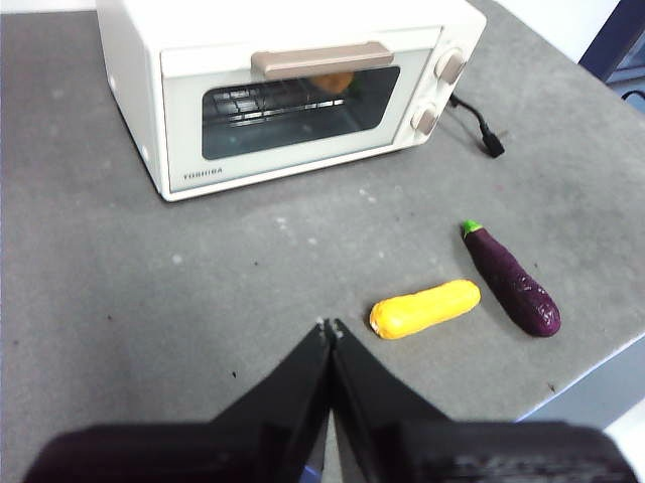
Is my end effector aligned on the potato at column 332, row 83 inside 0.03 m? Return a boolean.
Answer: false
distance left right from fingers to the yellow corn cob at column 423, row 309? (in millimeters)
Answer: right by 92 mm
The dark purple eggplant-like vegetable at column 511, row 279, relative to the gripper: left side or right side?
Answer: right
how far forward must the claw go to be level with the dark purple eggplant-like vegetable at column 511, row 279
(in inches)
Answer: 14.2 in
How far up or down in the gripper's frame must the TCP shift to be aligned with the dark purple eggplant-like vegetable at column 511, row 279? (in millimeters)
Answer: down by 147 mm
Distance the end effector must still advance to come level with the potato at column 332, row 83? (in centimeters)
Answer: 39.0 cm
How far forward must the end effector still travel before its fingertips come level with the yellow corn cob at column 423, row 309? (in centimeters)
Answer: 29.5 cm
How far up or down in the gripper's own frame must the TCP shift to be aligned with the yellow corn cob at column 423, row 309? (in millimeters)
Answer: down by 150 mm
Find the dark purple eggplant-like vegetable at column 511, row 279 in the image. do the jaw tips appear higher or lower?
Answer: lower
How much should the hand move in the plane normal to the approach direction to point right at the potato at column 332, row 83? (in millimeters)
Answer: right by 1 mm, then up by 60 mm
